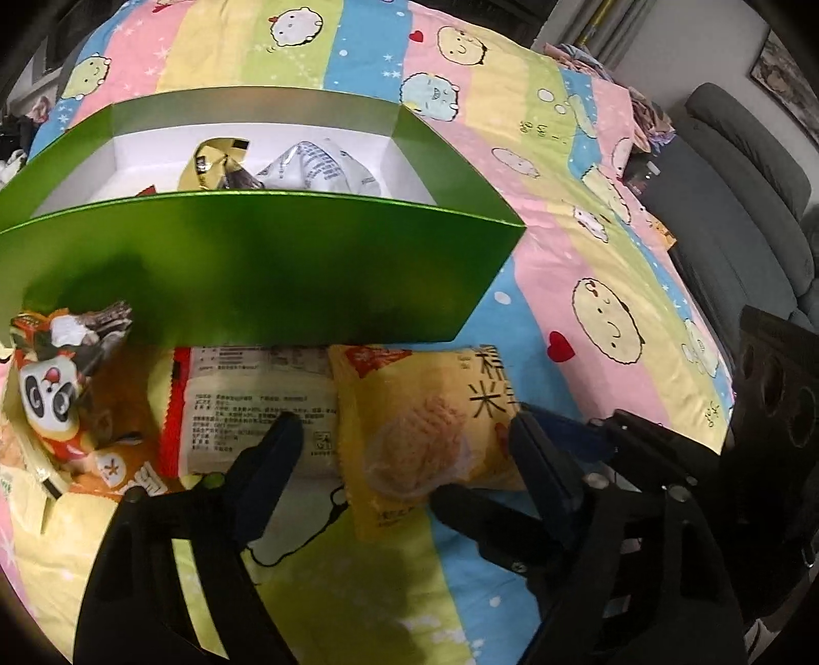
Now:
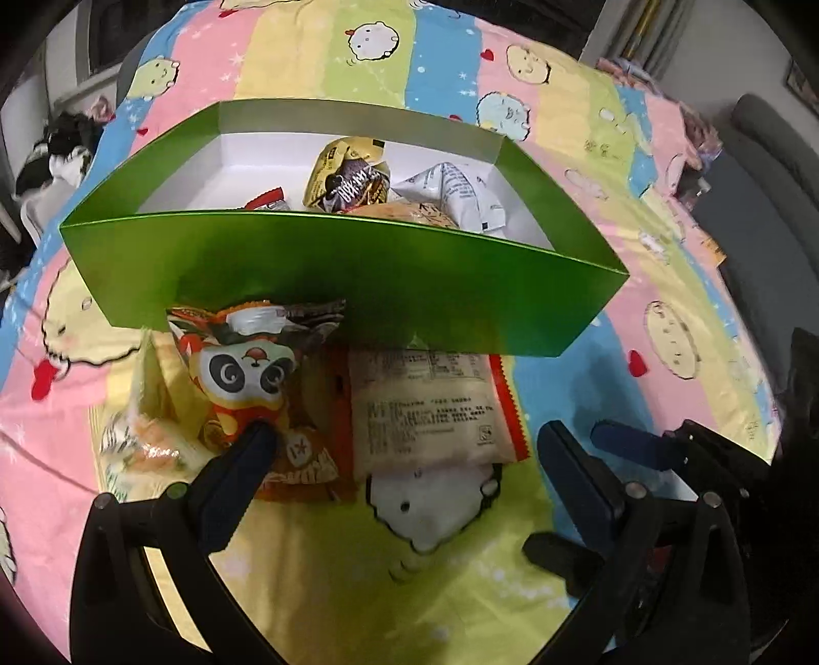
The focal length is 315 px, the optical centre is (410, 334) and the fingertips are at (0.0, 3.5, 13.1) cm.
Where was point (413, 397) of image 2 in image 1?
[242, 391]
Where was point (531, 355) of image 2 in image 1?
[419, 342]
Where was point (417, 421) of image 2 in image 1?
[243, 418]
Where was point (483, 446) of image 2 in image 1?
[319, 456]
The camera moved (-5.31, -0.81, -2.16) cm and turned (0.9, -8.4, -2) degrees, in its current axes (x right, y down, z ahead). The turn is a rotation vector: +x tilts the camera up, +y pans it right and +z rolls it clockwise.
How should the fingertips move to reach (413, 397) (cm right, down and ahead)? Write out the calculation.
Match in image 1: (242, 391)
Lens distortion: too large to triangulate
Depth by eye ≈ 14.8 cm
Right of the camera = (x - centre x) × depth / focal length = (413 - 410) × 14.8 / 315 = 0.1 cm
Down from the camera = (y - centre y) × depth / focal length = (397 - 334) × 14.8 / 315 = 3.0 cm
Offset = (right, down, depth) - fingertips = (0.1, 3.0, 14.8) - (0.0, 3.5, 13.1) = (0.1, -0.5, 1.7) cm
Would the fingertips close on that exact spot? no
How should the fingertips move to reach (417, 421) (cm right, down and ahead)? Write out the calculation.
Match in image 1: (243, 418)
Lens distortion: too large to triangulate
Depth by eye ≈ 14.2 cm
Right of the camera = (x - centre x) × depth / focal length = (417 - 410) × 14.2 / 315 = 0.3 cm
Down from the camera = (y - centre y) × depth / focal length = (421 - 334) × 14.2 / 315 = 3.9 cm
Offset = (right, down, depth) - fingertips = (0.3, 3.9, 14.2) - (0.0, 3.5, 13.1) = (0.3, 0.4, 1.1) cm
Would the fingertips close on that exact spot? maybe
